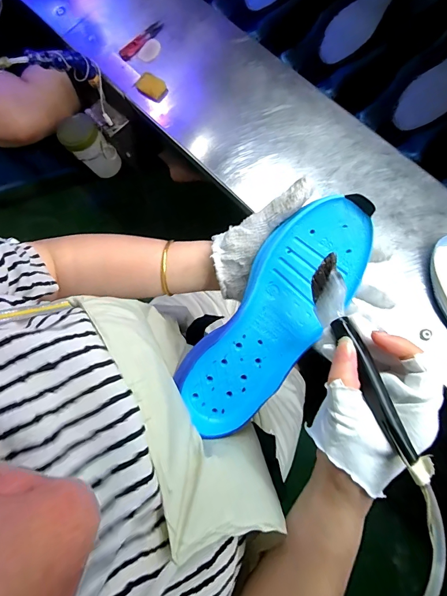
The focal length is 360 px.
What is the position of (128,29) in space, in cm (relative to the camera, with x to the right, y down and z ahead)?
(-18.3, -52.1, 63.6)

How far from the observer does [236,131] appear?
0.591 metres

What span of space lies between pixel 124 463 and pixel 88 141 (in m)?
0.654

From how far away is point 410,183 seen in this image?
54.0 cm

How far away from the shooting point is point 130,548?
21.5 cm

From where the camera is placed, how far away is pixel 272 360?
33.9cm

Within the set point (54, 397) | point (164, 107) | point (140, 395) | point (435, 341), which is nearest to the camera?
point (54, 397)

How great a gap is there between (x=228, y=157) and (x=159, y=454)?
19.13 inches

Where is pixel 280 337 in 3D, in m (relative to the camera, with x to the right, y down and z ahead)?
(0.054, 0.035, 0.338)

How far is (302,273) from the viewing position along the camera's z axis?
333 millimetres

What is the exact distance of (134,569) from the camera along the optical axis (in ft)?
0.717

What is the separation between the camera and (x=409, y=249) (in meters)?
0.530

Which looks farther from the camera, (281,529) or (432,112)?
(432,112)

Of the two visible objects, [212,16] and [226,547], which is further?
[212,16]

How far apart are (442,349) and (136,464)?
0.468 metres

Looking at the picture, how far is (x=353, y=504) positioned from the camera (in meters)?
0.259

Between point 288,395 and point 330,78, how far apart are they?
599mm

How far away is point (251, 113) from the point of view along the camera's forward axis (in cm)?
58.4

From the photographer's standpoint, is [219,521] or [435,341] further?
[435,341]

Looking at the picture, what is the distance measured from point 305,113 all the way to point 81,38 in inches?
19.09

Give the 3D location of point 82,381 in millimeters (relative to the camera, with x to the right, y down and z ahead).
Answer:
(-84, 48, 219)

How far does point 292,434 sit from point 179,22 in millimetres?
777

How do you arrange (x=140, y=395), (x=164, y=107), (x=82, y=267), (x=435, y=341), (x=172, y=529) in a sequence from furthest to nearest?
(x=164, y=107) > (x=435, y=341) > (x=82, y=267) > (x=140, y=395) > (x=172, y=529)
